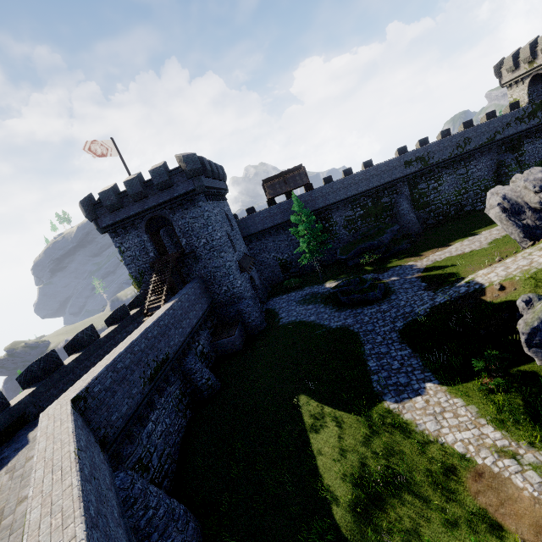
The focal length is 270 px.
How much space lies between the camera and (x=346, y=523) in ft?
32.7

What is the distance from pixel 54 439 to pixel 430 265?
28.1m

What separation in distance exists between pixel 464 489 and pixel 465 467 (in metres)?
0.63

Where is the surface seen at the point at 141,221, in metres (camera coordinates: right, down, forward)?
(-11.91, -4.57, 25.00)

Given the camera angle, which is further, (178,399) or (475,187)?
(475,187)

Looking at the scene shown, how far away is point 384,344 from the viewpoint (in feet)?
55.4

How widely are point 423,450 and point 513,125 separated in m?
41.1

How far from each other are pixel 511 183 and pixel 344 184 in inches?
758

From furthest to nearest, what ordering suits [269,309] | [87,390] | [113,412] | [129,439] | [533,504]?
[269,309] → [129,439] → [113,412] → [87,390] → [533,504]

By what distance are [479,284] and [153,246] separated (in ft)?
83.9

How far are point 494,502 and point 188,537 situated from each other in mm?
11581

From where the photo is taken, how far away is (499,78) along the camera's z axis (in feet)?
125

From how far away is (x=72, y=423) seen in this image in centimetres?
837

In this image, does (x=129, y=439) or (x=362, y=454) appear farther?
(x=129, y=439)

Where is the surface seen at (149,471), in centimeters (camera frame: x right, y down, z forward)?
(-584, 962, 1302)

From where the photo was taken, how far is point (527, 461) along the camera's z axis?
877 centimetres

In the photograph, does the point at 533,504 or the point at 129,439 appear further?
the point at 129,439

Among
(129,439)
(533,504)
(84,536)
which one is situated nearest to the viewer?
(84,536)

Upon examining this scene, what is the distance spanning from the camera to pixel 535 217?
17000 millimetres

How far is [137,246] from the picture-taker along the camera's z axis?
25641 millimetres

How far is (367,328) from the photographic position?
19141mm

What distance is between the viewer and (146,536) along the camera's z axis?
10.5m

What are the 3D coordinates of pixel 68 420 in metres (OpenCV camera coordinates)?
(-6.46, 4.76, 8.63)
